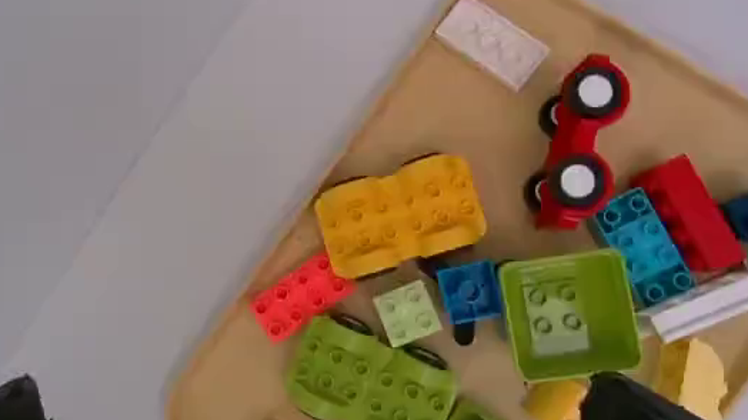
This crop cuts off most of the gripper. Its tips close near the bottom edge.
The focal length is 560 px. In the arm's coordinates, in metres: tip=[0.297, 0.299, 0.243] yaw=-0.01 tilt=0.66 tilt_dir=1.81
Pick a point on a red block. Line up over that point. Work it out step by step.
Red block: at (690, 213)
Where the gripper would land: (393, 333)
Offset right in the image ≈ 0.167 m
Offset up in the image ≈ 0.066 m
Image right, in the arm's axes = (cos(yaw), sin(yaw)) = (cos(-0.01), sin(-0.01)) = (1.000, -0.010)
Image up, in the arm's axes = (-sin(yaw), cos(yaw)) = (0.010, 1.000)
Move = offset right × image right + offset up × image up = 0.167 × (1.000, -0.010) + 0.066 × (0.010, 1.000) = (0.168, 0.064) m
New position = tip + move = (0.297, 0.299) + (0.168, 0.064) = (0.465, 0.363) m
Distance to move = √(0.168² + 0.064²) = 0.180 m
Lined up already (within 0.02 m)? 0.180 ≥ 0.02, so no
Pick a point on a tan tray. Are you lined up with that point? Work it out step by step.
Tan tray: at (441, 105)
Where the gripper would land: (393, 333)
Offset right in the image ≈ 0.036 m
Offset up in the image ≈ 0.147 m
Image right, in the arm's axes = (cos(yaw), sin(yaw)) = (cos(-0.01), sin(-0.01)) = (1.000, -0.010)
Image up, in the arm's axes = (-sin(yaw), cos(yaw)) = (0.010, 1.000)
Move = offset right × image right + offset up × image up = 0.036 × (1.000, -0.010) + 0.147 × (0.010, 1.000) = (0.037, 0.147) m
New position = tip + move = (0.297, 0.299) + (0.037, 0.147) = (0.334, 0.446) m
Distance to move = √(0.037² + 0.147²) = 0.152 m
Lined up (within 0.02 m)? 0.152 ≥ 0.02, so no
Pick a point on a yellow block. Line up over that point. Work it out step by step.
Yellow block: at (378, 223)
Where the gripper would land: (393, 333)
Offset right in the image ≈ -0.007 m
Offset up in the image ≈ 0.067 m
Image right, in the arm's axes = (cos(yaw), sin(yaw)) = (cos(-0.01), sin(-0.01)) = (1.000, -0.010)
Image up, in the arm's axes = (-sin(yaw), cos(yaw)) = (0.010, 1.000)
Move = offset right × image right + offset up × image up = -0.007 × (1.000, -0.010) + 0.067 × (0.010, 1.000) = (-0.006, 0.067) m
New position = tip + move = (0.297, 0.299) + (-0.006, 0.067) = (0.291, 0.366) m
Distance to move = √((-0.006)² + 0.067²) = 0.067 m
Lined up already (within 0.02 m)? 0.067 ≥ 0.02, so no
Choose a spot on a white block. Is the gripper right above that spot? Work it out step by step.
White block: at (474, 30)
Where the gripper would land: (393, 333)
Offset right in the image ≈ 0.058 m
Offset up in the image ≈ 0.194 m
Image right, in the arm's axes = (cos(yaw), sin(yaw)) = (cos(-0.01), sin(-0.01)) = (1.000, -0.010)
Image up, in the arm's axes = (-sin(yaw), cos(yaw)) = (0.010, 1.000)
Move = offset right × image right + offset up × image up = 0.058 × (1.000, -0.010) + 0.194 × (0.010, 1.000) = (0.060, 0.193) m
New position = tip + move = (0.297, 0.299) + (0.060, 0.193) = (0.357, 0.492) m
Distance to move = √(0.060² + 0.193²) = 0.202 m
Lined up (within 0.02 m)? 0.202 ≥ 0.02, so no
